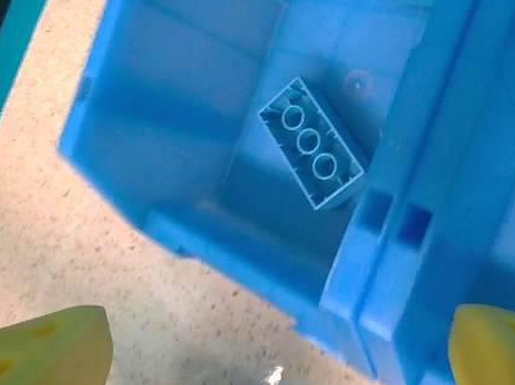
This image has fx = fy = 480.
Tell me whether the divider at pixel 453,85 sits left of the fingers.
No
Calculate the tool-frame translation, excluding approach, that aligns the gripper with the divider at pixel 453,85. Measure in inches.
1.8 inches right, 1.3 inches up
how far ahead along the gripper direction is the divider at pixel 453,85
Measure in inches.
2.1 inches
